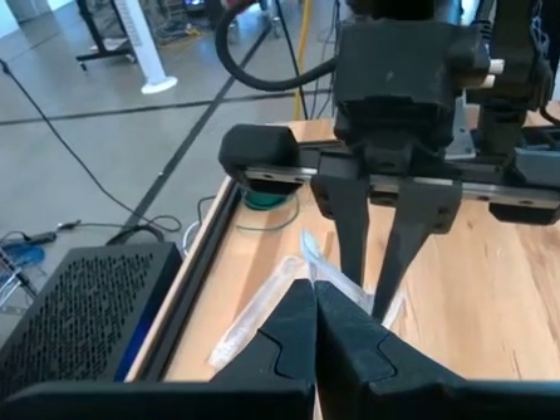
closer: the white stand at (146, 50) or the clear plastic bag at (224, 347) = the clear plastic bag
